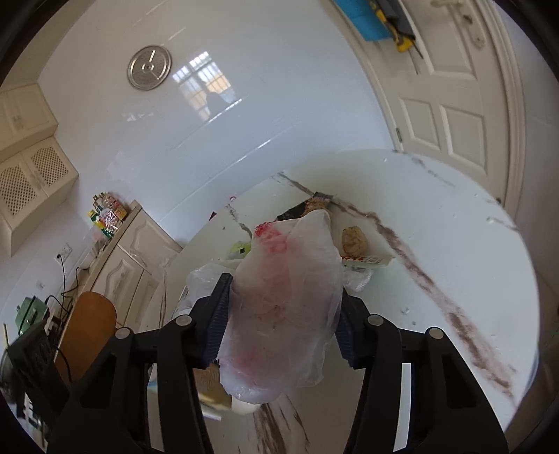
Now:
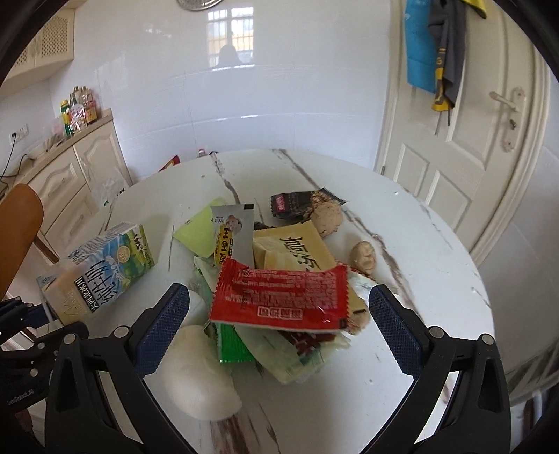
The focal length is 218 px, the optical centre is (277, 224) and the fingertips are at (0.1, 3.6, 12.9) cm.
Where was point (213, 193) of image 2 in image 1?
[233, 239]
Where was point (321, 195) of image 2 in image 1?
[314, 200]
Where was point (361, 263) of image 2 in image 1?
[347, 249]
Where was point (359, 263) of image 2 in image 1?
[346, 250]
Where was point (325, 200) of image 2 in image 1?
[316, 203]
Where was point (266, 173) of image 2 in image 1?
[270, 202]
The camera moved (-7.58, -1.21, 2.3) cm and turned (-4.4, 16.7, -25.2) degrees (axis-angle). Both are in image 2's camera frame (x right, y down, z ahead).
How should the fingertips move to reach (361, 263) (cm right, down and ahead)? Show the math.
Same point in image 1: (347, 249)
Lens distortion: small
With the camera's turn undone = (347, 249) rotated by (4.4, -16.7, 25.2) degrees = (270, 244)
Parallax in x = 270 − 361 = -91 px
Pixels from centre = 270 − 277 = -7 px
Depth = (focal length × move right − pixels from centre × move ahead) ÷ parallax = (218 × (-7.58) − (-7) × 2.3) ÷ (-91) = (-1652.44 − (-16.1)) ÷ (-91) = -1636.34 ÷ (-91) = 18.0 cm
Right of the camera ≈ 7.3 cm
Down from the camera ≈ 3.4 cm
From the fingertips = (right, down, depth) − fingertips = (7.3, 3.4, 18.0) − (0.1, 3.6, 12.9) = (7.2, -0.2, 5.1) cm
Between the fingers? no
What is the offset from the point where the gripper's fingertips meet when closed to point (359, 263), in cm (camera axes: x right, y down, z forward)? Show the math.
Same point in image 1: (346, 250)
Lens distortion: small
With the camera's turn undone = (346, 250) rotated by (4.4, -16.7, 25.2) degrees = (269, 245)
Parallax in x = 269 − 359 = -90 px
Pixels from centre = 269 − 277 = -8 px
Depth = (focal length × move right − pixels from centre × move ahead) ÷ parallax = (218 × (-7.58) − (-8) × 2.3) ÷ (-90) = (-1652.44 − (-18.4)) ÷ (-90) = -1634.04 ÷ (-90) = 18.2 cm
Right of the camera ≈ 7.2 cm
Down from the camera ≈ 3.4 cm
From the fingertips = (right, down, depth) − fingertips = (7.2, 3.4, 18.2) − (0.1, 3.6, 12.9) = (7.1, -0.2, 5.3) cm
Between the fingers? no
